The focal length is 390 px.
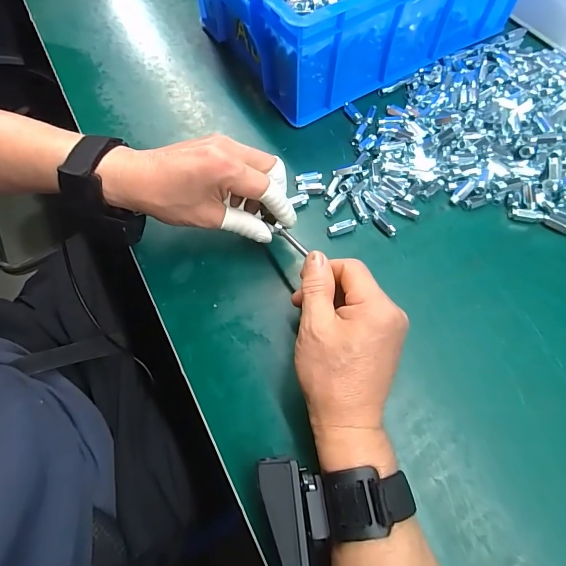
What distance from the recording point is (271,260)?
0.38 meters

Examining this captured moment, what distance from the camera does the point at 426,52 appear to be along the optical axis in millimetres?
465

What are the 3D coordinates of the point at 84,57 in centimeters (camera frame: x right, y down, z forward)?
(-26.8, -30.3, 49.5)

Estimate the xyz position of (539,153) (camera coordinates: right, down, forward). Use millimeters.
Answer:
(258, -132, 396)

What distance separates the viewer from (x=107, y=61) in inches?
19.35

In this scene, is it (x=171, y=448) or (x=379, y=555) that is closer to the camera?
(x=379, y=555)

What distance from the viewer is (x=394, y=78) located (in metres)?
0.46

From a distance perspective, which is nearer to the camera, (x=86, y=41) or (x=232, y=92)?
(x=232, y=92)

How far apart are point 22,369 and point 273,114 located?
39.1 centimetres

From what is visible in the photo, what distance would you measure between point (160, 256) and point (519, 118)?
1.307 feet

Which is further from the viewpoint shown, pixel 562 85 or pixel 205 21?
pixel 205 21

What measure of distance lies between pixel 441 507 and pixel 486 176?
11.62 inches

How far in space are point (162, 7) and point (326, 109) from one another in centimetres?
32.4

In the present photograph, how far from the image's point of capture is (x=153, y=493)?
0.42 meters

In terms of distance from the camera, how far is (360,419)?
0.26m

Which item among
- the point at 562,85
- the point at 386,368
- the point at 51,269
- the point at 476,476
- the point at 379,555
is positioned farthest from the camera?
the point at 51,269

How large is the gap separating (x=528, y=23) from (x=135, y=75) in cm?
51.0

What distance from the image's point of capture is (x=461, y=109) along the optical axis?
0.42 m

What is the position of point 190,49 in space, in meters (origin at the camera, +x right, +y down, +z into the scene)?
(-0.127, -0.318, 0.506)

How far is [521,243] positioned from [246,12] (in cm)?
35.3

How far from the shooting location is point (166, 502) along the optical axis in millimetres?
427

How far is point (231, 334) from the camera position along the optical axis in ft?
1.14

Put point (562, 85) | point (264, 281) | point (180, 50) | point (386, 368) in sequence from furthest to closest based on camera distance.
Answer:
1. point (180, 50)
2. point (562, 85)
3. point (264, 281)
4. point (386, 368)
